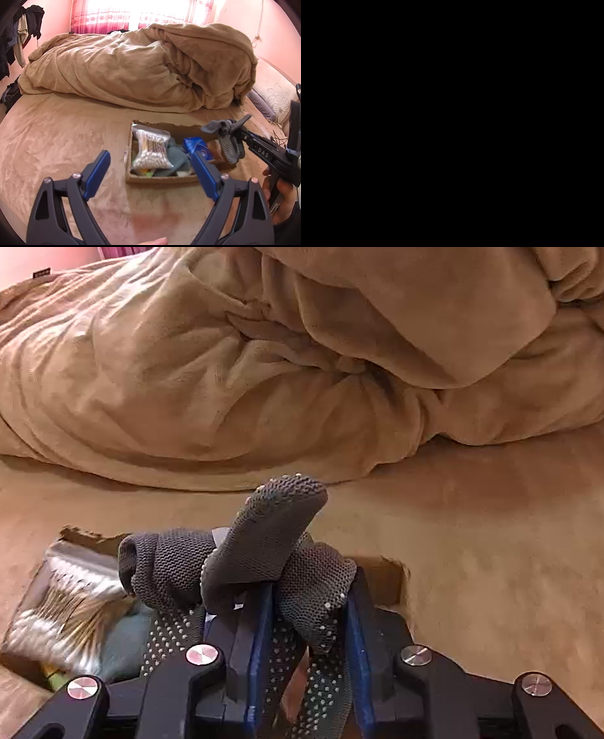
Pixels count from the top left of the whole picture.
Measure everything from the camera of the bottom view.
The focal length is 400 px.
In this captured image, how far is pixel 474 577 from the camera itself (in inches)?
10.77

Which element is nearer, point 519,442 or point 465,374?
point 465,374

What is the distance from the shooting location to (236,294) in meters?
0.338

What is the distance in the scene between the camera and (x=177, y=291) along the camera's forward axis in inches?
12.48

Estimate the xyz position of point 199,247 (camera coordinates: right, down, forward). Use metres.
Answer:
(-0.107, -0.250, 0.346)

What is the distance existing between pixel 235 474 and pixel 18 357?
38.2 cm

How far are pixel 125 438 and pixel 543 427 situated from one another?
445 mm

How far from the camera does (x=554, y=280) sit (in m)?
0.257

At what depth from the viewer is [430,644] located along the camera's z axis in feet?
0.793

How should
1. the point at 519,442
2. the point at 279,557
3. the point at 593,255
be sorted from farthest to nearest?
the point at 519,442 > the point at 593,255 > the point at 279,557

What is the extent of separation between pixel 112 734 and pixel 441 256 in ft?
0.872

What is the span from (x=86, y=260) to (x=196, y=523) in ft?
9.635

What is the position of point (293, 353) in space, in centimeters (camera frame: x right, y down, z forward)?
(-0.8, -13.0, 35.5)

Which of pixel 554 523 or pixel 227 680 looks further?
pixel 554 523

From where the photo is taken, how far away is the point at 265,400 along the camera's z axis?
35.8 cm

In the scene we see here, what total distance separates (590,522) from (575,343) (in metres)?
0.179

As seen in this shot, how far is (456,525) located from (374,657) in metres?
0.260

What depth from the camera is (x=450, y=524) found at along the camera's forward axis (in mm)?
316

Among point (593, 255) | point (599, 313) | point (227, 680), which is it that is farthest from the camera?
point (599, 313)

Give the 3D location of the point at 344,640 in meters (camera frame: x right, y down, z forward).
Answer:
(0.012, 0.042, 0.107)

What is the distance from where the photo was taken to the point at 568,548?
273 mm

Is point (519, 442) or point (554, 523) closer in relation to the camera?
point (554, 523)

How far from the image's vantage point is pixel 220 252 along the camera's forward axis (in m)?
0.351
